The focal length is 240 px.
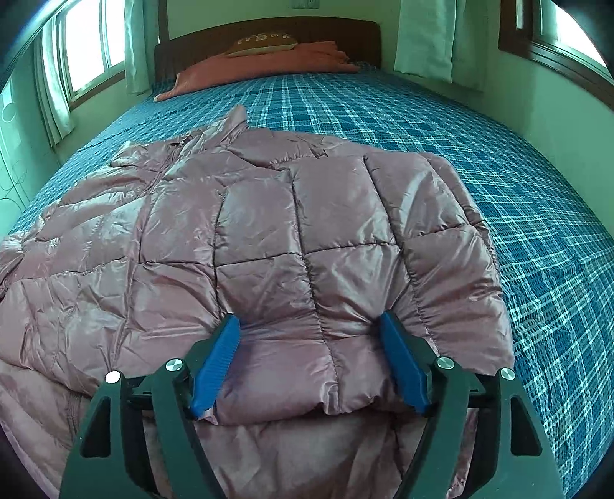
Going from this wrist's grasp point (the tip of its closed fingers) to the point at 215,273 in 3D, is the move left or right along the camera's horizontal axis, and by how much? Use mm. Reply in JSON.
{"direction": "left", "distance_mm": 52}

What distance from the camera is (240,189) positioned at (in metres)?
0.158

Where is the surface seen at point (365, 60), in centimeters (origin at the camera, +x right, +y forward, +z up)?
(36.7, 115.2, 130.9)

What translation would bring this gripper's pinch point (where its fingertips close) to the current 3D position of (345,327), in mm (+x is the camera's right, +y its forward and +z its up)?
(15, -22, 3)

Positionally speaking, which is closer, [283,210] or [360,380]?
[360,380]

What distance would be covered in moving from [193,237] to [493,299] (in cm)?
17.8

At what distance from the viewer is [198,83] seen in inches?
32.33

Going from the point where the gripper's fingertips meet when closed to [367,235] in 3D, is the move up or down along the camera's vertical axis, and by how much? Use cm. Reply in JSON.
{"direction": "up", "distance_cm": 4.8}

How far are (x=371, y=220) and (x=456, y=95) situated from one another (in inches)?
36.48

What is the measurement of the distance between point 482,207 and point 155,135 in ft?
1.848

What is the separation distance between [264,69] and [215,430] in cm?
121.4

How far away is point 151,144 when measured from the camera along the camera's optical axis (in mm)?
239

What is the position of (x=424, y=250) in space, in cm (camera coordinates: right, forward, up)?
(6.2, 11.9, 0.3)

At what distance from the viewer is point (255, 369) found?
3.73 inches

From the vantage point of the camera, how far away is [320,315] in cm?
11.0

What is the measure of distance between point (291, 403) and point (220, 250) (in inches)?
3.49

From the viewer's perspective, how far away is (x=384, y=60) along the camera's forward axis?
3.719 ft

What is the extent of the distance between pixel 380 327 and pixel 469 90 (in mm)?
949

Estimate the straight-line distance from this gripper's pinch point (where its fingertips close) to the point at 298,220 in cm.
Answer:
5.8

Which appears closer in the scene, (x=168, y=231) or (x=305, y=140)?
(x=168, y=231)

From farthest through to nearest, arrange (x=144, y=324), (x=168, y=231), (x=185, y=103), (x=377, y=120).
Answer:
(x=185, y=103) → (x=377, y=120) → (x=168, y=231) → (x=144, y=324)

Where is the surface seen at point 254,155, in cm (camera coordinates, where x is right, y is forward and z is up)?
(-5.1, 19.8, 9.2)

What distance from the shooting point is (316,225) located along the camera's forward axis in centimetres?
13.2

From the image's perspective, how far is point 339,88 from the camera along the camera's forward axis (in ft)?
1.743

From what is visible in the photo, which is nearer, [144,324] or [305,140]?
[144,324]

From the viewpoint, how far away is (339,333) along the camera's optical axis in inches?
4.17

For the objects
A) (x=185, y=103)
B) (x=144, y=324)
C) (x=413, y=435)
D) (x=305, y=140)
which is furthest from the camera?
(x=185, y=103)
